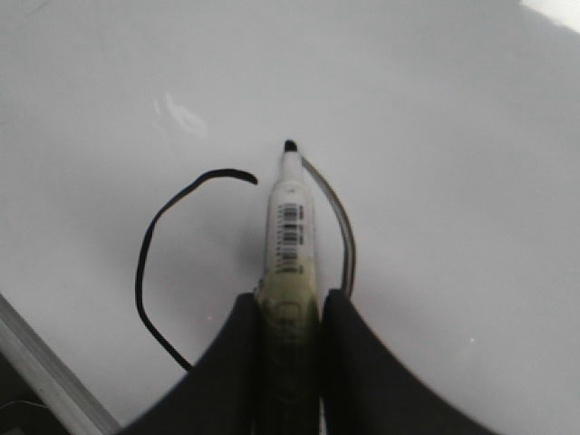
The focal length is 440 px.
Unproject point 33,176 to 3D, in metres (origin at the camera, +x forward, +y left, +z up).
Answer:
(0.197, 0.114, 0.014)

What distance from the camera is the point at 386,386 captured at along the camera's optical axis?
7.4cm

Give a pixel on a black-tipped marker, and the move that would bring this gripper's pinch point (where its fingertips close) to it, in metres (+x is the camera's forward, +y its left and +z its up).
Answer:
(290,227), offset (-0.002, 0.002, 0.027)

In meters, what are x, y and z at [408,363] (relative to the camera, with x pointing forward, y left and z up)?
(0.151, -0.039, -0.053)

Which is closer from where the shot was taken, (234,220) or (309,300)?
(309,300)

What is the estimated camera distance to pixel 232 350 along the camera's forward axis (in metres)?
0.09

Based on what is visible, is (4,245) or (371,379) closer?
(371,379)

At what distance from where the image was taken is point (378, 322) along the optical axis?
0.503ft

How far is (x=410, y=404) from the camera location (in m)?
0.07

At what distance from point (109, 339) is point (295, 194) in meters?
0.12

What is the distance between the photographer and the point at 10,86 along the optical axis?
0.20 metres

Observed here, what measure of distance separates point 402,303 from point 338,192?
44 mm

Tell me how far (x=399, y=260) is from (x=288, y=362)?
0.217 feet

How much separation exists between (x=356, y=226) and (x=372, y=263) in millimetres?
14

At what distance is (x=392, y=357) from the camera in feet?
0.27

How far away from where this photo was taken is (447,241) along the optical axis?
0.15 m

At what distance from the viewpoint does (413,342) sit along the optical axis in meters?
0.15

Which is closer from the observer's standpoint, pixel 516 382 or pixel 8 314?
pixel 516 382
